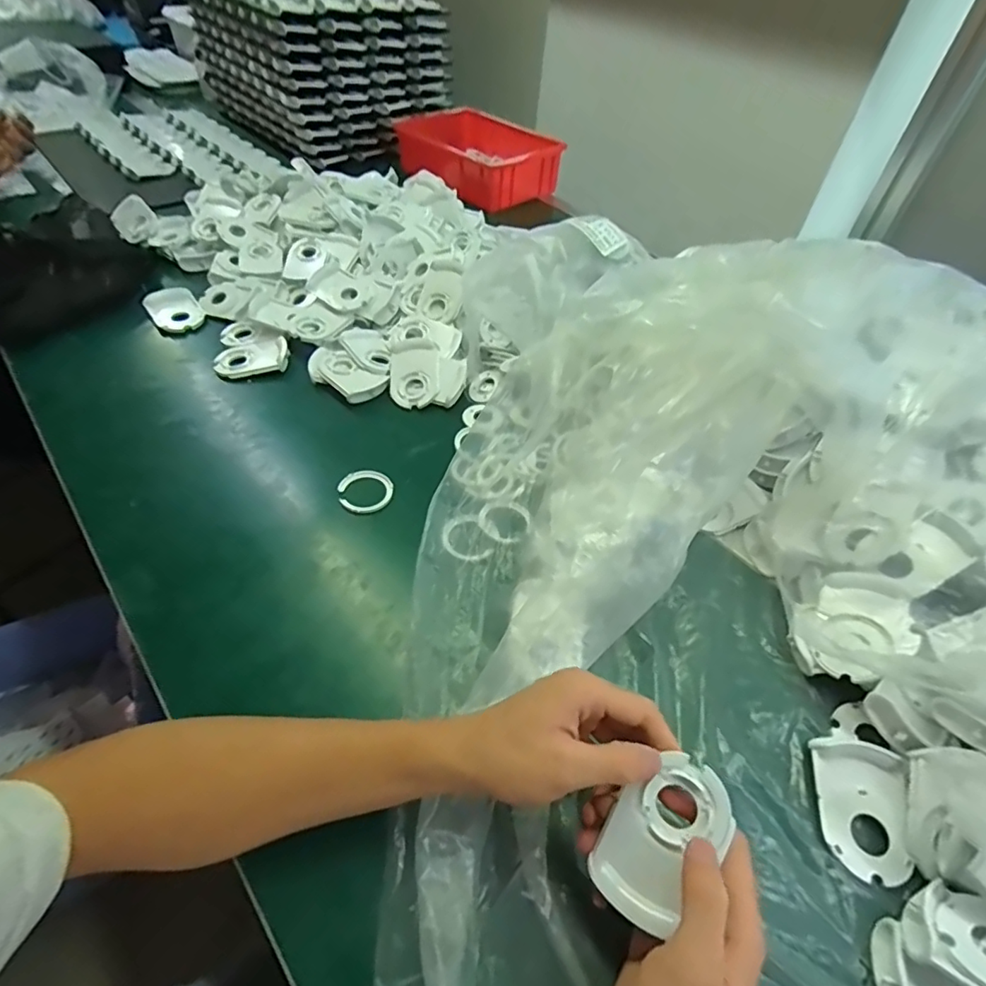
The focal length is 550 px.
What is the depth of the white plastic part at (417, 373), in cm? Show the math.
Edges: (417, 345), (417, 409)
True span ≈ 7.3 cm
Span in pixels = 409 - 345 = 64 px
Depth = focal length * true span / span in pixels = 550 * 7.3 / 64 = 62.7 cm
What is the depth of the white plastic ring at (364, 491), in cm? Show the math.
Edges: (336, 490), (394, 490)
True span ≈ 5.6 cm
Span in pixels = 394 - 336 = 58 px
Depth = focal length * true span / span in pixels = 550 * 5.6 / 58 = 53.1 cm
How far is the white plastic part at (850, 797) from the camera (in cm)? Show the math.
Edges: (853, 737), (872, 883)
True span ≈ 9.7 cm
Span in pixels = sqrt((872 - 853)^2 + (883 - 737)^2) = 147 px
Depth = focal length * true span / span in pixels = 550 * 9.7 / 147 = 36.3 cm
